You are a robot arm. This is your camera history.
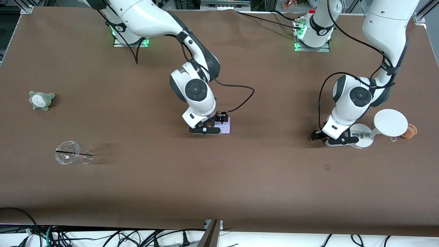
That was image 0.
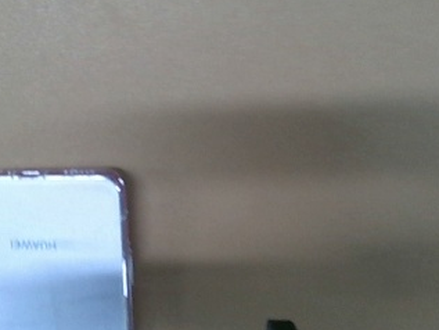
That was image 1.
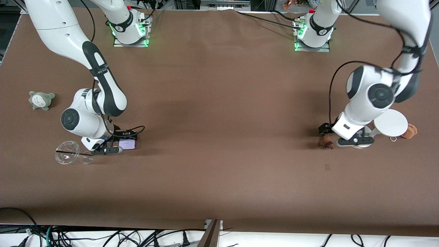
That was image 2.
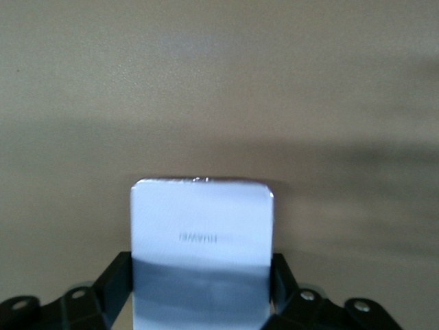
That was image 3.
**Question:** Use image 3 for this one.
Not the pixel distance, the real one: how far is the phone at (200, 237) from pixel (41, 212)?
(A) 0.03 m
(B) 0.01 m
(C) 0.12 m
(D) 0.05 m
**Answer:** (C) 0.12 m

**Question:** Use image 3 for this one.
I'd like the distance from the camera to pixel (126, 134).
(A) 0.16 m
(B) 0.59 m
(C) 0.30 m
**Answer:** (A) 0.16 m

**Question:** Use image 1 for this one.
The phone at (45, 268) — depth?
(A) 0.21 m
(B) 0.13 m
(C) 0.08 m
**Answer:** (A) 0.21 m

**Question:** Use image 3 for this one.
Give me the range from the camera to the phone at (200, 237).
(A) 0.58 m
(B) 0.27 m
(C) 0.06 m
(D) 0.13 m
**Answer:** (D) 0.13 m

